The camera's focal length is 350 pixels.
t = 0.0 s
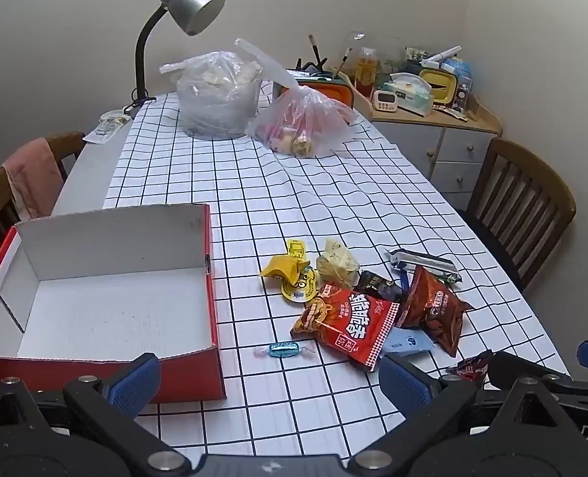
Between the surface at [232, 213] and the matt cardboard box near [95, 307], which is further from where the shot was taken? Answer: The surface at [232, 213].
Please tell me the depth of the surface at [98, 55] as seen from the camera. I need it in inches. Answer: 35.3 in.
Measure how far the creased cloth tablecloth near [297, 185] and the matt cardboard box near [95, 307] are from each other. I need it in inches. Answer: 16.5 in.
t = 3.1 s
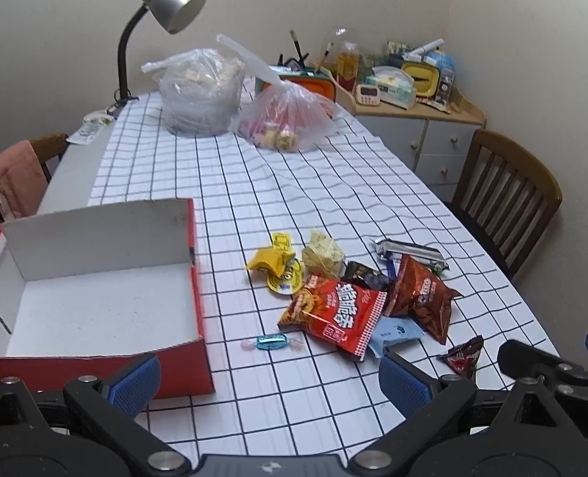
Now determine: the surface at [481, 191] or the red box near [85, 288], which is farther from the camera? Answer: The surface at [481, 191].
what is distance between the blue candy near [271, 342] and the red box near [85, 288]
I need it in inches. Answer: 10.6 in.
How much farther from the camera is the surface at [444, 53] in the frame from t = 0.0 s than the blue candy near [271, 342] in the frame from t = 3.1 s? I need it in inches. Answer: 30.5 in.
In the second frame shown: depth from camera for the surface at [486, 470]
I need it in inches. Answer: 1.9 in.
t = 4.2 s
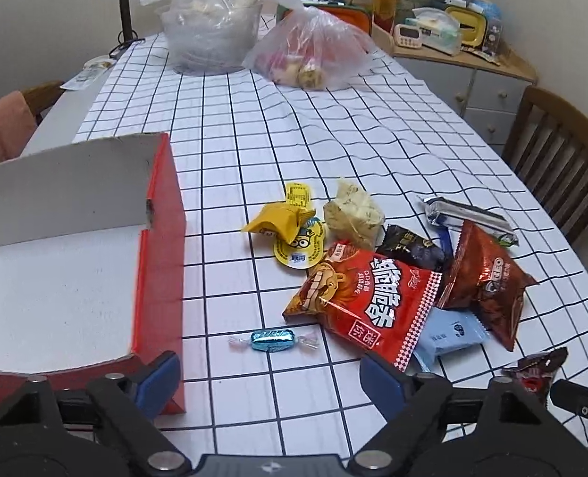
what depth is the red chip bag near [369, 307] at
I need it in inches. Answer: 10.3 in.
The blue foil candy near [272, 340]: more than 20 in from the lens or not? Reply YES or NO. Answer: NO.
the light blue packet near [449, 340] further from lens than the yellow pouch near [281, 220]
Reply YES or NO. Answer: NO.
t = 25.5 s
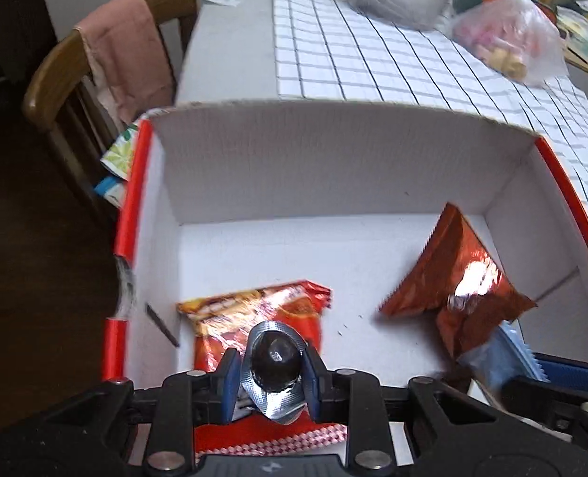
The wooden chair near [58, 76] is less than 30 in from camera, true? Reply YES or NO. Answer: YES.
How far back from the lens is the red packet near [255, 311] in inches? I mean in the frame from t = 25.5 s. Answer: 8.0 in.
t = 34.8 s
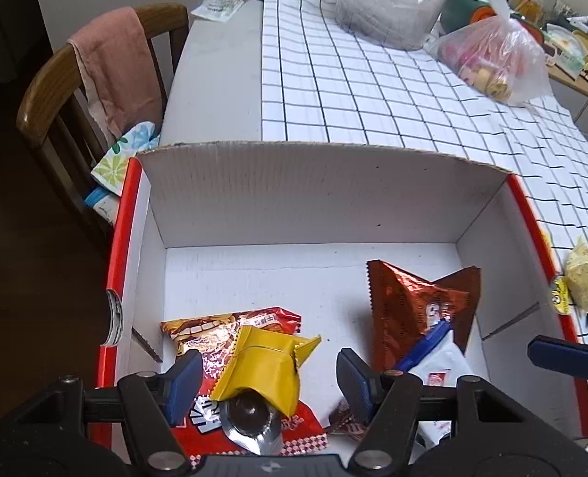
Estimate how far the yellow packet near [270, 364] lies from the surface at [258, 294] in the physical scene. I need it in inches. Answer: 3.5 in.
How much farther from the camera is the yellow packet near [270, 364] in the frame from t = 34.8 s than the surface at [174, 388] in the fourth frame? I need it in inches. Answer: 4.0 in.
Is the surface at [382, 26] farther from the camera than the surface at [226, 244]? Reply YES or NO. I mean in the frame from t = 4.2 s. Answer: YES.
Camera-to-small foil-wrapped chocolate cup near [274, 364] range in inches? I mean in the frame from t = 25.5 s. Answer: 5.7 in.
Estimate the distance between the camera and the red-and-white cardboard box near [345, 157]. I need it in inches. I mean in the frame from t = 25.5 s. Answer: 9.1 in.
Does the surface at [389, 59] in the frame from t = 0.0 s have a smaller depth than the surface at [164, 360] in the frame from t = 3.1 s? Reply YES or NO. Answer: NO.
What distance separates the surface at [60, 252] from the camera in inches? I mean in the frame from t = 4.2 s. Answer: 12.5 in.
